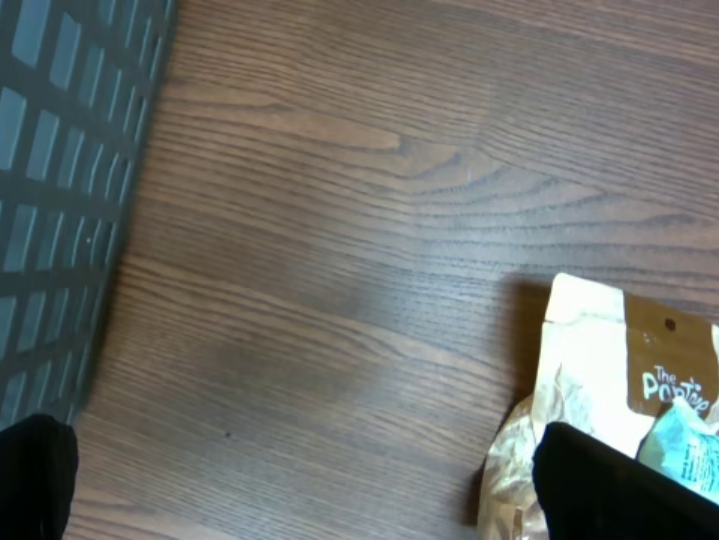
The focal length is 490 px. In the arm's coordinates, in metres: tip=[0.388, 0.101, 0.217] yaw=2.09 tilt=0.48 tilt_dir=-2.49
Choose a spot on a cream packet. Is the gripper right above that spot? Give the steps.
Cream packet: pixel (632, 353)
Going straight down, the gripper lands at: (321, 328)
Gap right in the image ≈ 0.166 m
Gap up in the image ≈ -0.006 m
Image right, in the arm's axes = (cos(yaw), sin(yaw)) = (cos(2.09), sin(2.09)) = (-0.496, 0.868)
Image up, in the arm's axes = (-sin(yaw), cos(yaw)) = (-0.868, -0.496)
Move = gap right × image right + gap up × image up = 0.166 × (-0.496, 0.868) + (-0.006) × (-0.868, -0.496) = (-0.077, 0.147) m
Target = tip + move = (0.388, 0.101) + (-0.077, 0.147) = (0.311, 0.248) m
Length of the move = √((-0.077)² + 0.147²) = 0.166 m
Lined up (within 0.02 m)? 0.166 ≥ 0.02, so no
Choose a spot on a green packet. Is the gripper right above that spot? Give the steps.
Green packet: pixel (698, 458)
Going straight down, the gripper lands at: (321, 328)
Gap right in the image ≈ 0.186 m
Gap up in the image ≈ -0.053 m
Image right, in the arm's axes = (cos(yaw), sin(yaw)) = (cos(2.09), sin(2.09)) = (-0.496, 0.868)
Image up, in the arm's axes = (-sin(yaw), cos(yaw)) = (-0.868, -0.496)
Move = gap right × image right + gap up × image up = 0.186 × (-0.496, 0.868) + (-0.053) × (-0.868, -0.496) = (-0.046, 0.188) m
Target = tip + move = (0.388, 0.101) + (-0.046, 0.188) = (0.342, 0.289) m
Length of the move = √((-0.046)² + 0.188²) = 0.194 m
Lined up (within 0.02 m)? 0.194 ≥ 0.02, so no
